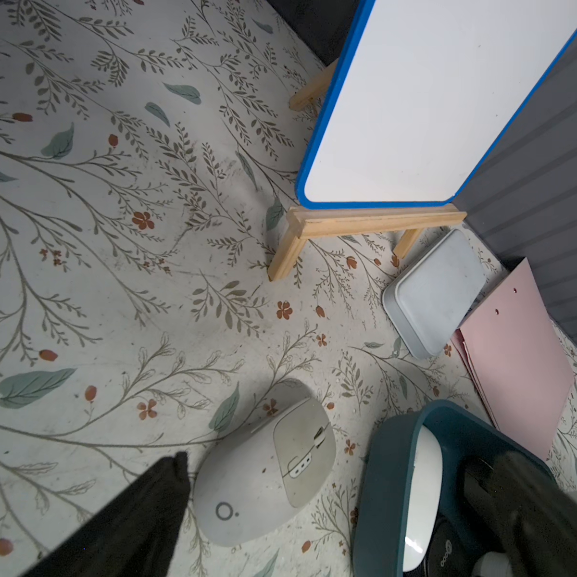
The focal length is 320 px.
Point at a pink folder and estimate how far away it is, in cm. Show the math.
Pixel: (507, 343)
Opposite edges: (488, 296), (550, 449)
Apparent span = √((550 − 488)² + (449 − 296)²) = 165 px
Physical span ≈ 23.7 cm
Depth = focal length × physical span / apparent span = 320 × 23.7 / 165 = 46.0 cm
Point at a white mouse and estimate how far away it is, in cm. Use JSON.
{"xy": [264, 471], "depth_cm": 20.5}
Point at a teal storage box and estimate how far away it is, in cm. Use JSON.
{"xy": [466, 435], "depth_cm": 33.8}
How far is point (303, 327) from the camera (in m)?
0.298
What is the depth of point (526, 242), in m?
0.586
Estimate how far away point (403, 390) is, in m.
0.349
